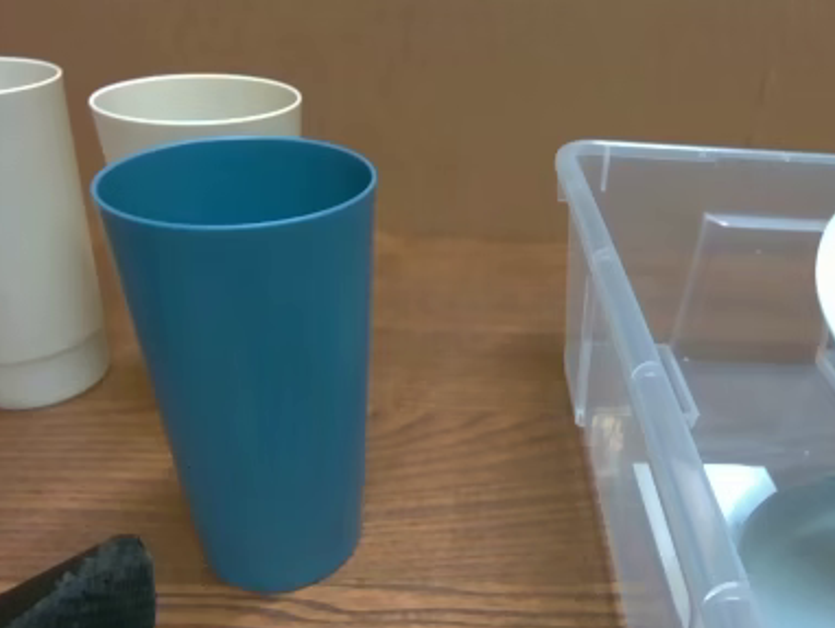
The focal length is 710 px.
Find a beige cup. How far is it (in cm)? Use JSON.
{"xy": [178, 103], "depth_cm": 33.8}
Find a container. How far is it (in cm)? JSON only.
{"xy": [726, 408], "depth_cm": 42.3}
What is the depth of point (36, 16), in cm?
52.3
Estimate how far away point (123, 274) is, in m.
0.218
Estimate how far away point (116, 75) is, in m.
0.547
